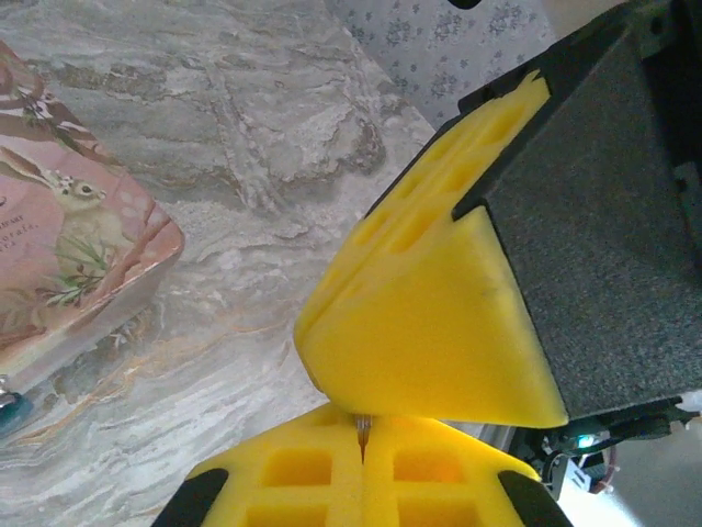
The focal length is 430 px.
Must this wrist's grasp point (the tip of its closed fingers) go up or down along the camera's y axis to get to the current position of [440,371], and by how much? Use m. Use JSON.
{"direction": "up", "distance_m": 0.019}

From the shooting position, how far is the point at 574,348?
6.1cm

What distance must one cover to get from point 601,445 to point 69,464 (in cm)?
48.3

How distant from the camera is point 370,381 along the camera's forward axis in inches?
2.81

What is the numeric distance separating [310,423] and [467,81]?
2.344ft

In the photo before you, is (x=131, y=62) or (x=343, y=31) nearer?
(x=131, y=62)

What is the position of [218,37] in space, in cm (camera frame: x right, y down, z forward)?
(-16.0, -26.3, 49.7)

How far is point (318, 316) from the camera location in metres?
0.07

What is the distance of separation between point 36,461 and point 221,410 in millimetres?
107

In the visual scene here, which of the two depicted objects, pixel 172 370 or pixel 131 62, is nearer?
pixel 172 370

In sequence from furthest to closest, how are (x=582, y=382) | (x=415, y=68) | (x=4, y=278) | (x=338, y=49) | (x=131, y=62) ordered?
(x=415, y=68) → (x=338, y=49) → (x=131, y=62) → (x=4, y=278) → (x=582, y=382)

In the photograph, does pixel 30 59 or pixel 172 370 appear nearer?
pixel 172 370

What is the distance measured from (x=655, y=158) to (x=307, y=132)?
1.565 feet

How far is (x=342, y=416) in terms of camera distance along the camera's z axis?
0.08 metres

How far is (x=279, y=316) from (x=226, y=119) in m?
0.22

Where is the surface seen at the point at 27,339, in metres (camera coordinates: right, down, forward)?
(-0.147, 0.034, 0.190)

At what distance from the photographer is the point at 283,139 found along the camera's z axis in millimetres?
476

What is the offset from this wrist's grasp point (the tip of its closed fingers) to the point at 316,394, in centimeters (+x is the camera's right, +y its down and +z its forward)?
(-3.4, 7.2, 26.0)

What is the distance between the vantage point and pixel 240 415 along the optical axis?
0.31 metres

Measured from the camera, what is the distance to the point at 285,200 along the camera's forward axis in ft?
1.43

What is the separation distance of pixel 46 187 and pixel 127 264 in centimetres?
5.8

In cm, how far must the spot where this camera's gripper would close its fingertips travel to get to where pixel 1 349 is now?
17.9

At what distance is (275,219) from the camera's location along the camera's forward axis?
417mm

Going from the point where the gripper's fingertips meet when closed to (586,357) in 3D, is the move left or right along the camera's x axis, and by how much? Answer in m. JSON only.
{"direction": "right", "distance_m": 0.032}

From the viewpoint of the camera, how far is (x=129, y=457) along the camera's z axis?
0.26m

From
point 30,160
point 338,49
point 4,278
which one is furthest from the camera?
point 338,49

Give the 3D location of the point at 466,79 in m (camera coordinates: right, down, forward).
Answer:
(0.177, -0.296, 0.687)
